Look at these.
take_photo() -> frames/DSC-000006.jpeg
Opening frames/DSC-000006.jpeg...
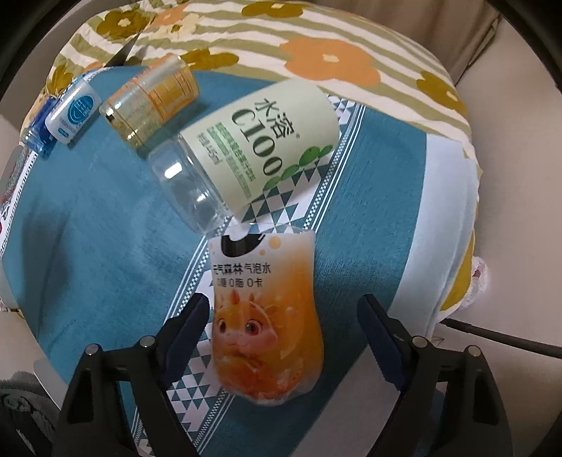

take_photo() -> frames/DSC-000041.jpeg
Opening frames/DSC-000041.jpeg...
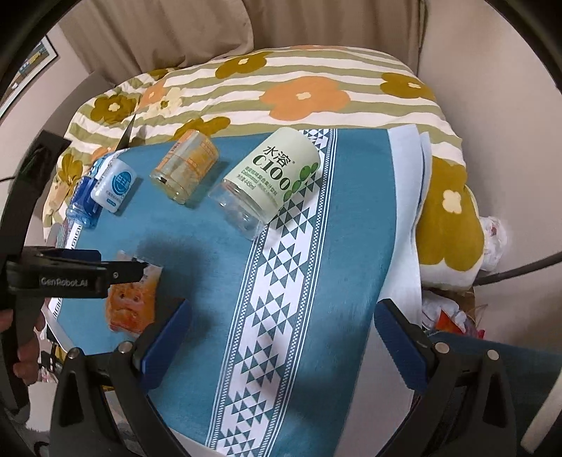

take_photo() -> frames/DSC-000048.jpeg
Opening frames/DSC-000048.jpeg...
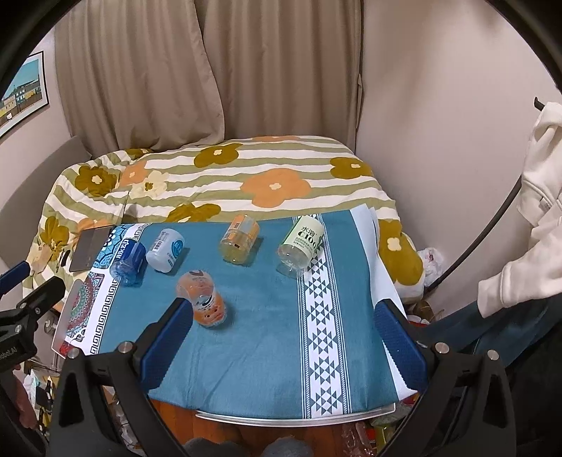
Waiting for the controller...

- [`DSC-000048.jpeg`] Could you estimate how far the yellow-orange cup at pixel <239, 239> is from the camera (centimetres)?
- 38.6 centimetres
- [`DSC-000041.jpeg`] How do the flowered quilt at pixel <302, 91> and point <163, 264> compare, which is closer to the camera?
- point <163, 264>
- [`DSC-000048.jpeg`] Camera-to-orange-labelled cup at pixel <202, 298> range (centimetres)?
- 28.5 centimetres
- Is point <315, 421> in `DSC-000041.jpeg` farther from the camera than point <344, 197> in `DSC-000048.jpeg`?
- no
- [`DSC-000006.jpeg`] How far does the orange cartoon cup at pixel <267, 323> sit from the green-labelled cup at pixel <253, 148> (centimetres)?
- 8.2 centimetres
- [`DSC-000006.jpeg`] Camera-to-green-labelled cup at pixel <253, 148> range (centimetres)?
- 10.0 centimetres
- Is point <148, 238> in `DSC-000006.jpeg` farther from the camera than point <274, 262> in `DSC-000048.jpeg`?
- no
